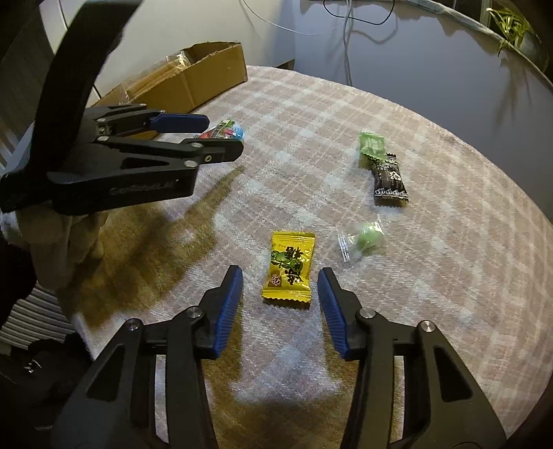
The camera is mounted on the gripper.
Q1. If x were measured leftward from the right edge, which of the green packet located at x=371, y=145 and the image centre would have the higher x, the centre or the object?
Options: the centre | the object
A1. the centre

Q2. Pulling the black packet located at x=390, y=183 toward the side edge of the photo it's closest to: right or left?
Options: left | right
A2. right

Q3. Of the two ends of the x-interval covering the black packet located at x=390, y=183 and the yellow candy packet located at x=288, y=269, which, left or right, is set by the black packet located at x=390, y=183?
Options: right | left
A3. right

Q4. Hauling the green packet located at x=371, y=145 over to the yellow candy packet located at x=288, y=269, which side of the green packet located at x=371, y=145 is the trailing side, left or right?
Options: right | left
A4. right

